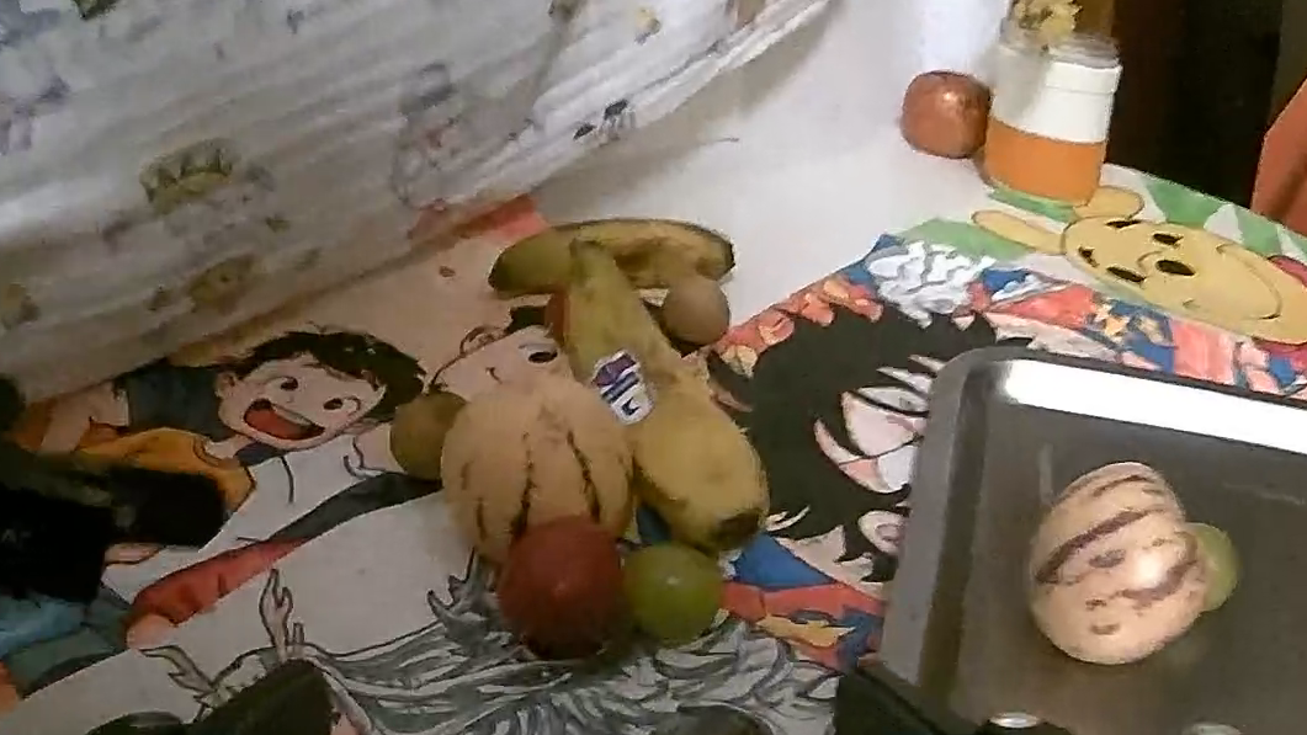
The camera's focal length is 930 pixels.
Q1. Is the green grape at (671,584) less than 1 cm in width? (yes/no)
A1. no

Q2. To place the banana at (699,473) at the green grape at (671,584), would a person move it down or up in the picture?
A2. down

Q3. Is the reddish round fruit at (562,595) too wide for a parallel gripper with a 1.7 cm stroke? (yes/no)
A3. yes

Q4. Taking the reddish round fruit at (562,595) as the starting point, is the banana at (699,473) up or down in the frame?
A4. up

